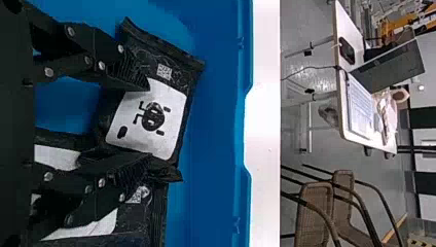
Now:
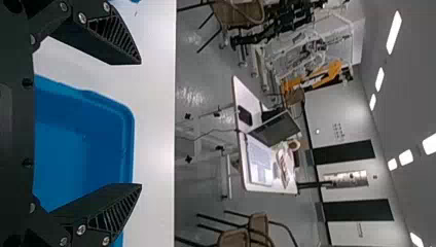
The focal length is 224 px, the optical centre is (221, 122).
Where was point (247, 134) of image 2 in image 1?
[348, 73]
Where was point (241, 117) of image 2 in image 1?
[342, 52]
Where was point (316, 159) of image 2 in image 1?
[411, 121]
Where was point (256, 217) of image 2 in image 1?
[341, 174]
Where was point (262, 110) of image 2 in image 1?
[365, 48]
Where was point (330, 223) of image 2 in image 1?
[423, 196]
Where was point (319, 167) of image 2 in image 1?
[415, 130]
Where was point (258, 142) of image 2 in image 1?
[360, 85]
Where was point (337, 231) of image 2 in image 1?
[433, 205]
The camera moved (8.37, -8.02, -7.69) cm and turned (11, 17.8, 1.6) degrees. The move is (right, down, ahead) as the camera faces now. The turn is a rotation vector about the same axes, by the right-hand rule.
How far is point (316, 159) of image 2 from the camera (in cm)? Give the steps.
Same point in image 1: (411, 121)
Lens distortion: small
Corrected for the turn = (411, 121) rotated by (-11, -17.8, -1.6) degrees = (316, 158)
Shift in y = 158 - 159 = -1 px, too small to triangulate
Depth ~ 910.8 cm
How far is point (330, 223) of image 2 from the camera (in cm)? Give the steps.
Same point in image 1: (423, 196)
Lens distortion: small
Corrected for the turn = (423, 196) rotated by (-11, -17.8, -1.6) degrees = (333, 223)
Shift in x = 333 - 330 = 3 px, too small to triangulate
Depth ~ 844.8 cm
